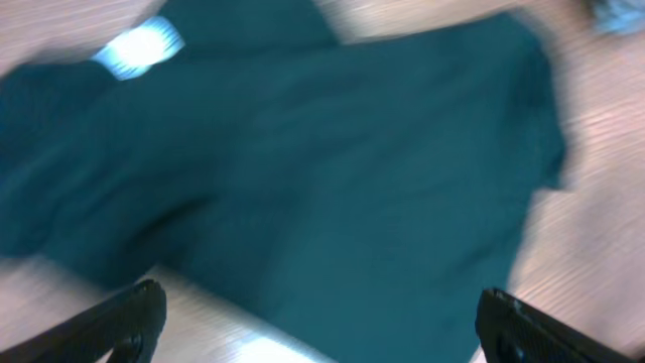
fingertip-to-dark fabric @ 316,170 lateral offset - Left 8 millimetres.
the small white label lateral offset from the fingertips - Left 153 millimetres.
tool tip to the dark fabric @ 316,170 along axis - 229 millimetres.
forward fingertip travel left to the small white label - 232 millimetres.
Vertical fingertip aim correction toward the small white label (wrist cam) - Up.
